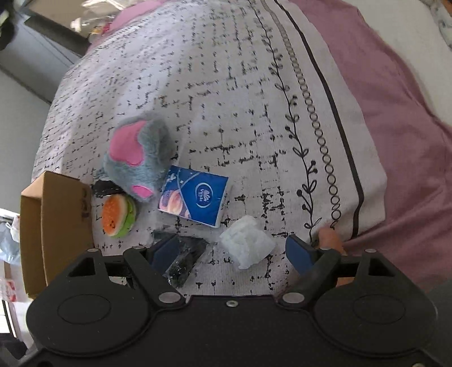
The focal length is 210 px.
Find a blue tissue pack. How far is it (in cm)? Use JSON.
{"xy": [193, 195], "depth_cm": 21.1}
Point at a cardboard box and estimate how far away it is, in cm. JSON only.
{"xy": [55, 205], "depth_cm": 22.1}
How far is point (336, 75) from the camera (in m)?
0.231
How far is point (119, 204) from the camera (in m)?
0.229
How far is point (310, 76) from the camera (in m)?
0.241
